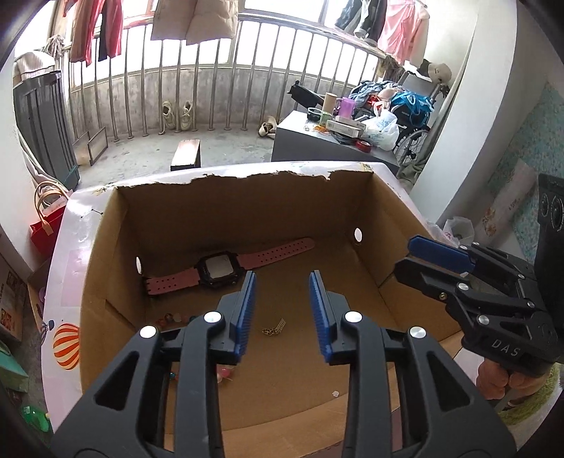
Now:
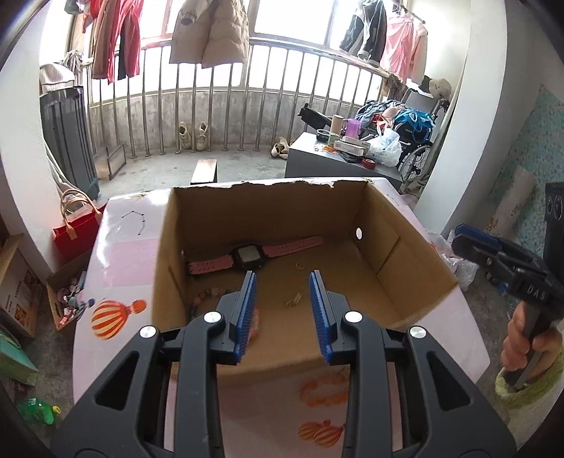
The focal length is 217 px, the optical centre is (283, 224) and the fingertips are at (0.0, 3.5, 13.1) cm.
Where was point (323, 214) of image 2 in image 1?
[316, 212]
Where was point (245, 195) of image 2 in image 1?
[213, 191]
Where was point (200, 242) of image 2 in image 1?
[160, 250]
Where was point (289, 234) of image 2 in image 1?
[272, 237]
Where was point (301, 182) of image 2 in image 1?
[287, 173]
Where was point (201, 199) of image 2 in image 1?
[155, 198]
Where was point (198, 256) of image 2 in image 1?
[159, 269]
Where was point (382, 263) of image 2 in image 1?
[385, 274]
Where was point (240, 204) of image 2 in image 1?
[208, 201]
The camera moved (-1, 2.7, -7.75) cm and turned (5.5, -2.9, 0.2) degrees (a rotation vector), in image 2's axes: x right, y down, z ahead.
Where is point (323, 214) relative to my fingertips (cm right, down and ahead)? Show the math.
In image 1: (316, 212)
Lens distortion: small
Without the rotation = (316, 212) rotated by (-5.5, 2.9, -0.2) degrees = (327, 233)
Disparity in y = 233 − 214 = 19 px
Pixels from centre = 233 − 224 = 9 px
Depth = (focal length × move down − pixels from centre × move ahead) / disparity = (217 × 2.7 − 9 × (-7.75)) / 19 = (585.9 − (-69.75)) / 19 = 655.65 / 19 = 34.5 cm
Right of the camera = (x − centre x) × depth / focal length = (323 − 283) × 34.5 / 217 = 6.4 cm
Down from the camera = (y − centre y) × depth / focal length = (214 − 224) × 34.5 / 217 = -1.6 cm
From the fingertips = (right, down, depth) − fingertips = (6.4, -1.6, 34.5) − (0.0, 3.5, 13.1) = (6.4, -5.1, 21.4) cm
Between the fingers? no
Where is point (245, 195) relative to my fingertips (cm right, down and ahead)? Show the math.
In image 1: (213, 191)
Lens distortion: too large to triangulate
Depth by eye ≈ 28.3 cm
Right of the camera = (x − centre x) × depth / focal length = (245 − 283) × 28.3 / 217 = -5.0 cm
Down from the camera = (y − centre y) × depth / focal length = (195 − 224) × 28.3 / 217 = -3.8 cm
From the fingertips = (right, down, depth) − fingertips = (-5.0, -3.8, 28.3) − (0.0, 3.5, 13.1) = (-5.0, -7.3, 15.2) cm
Between the fingers? no
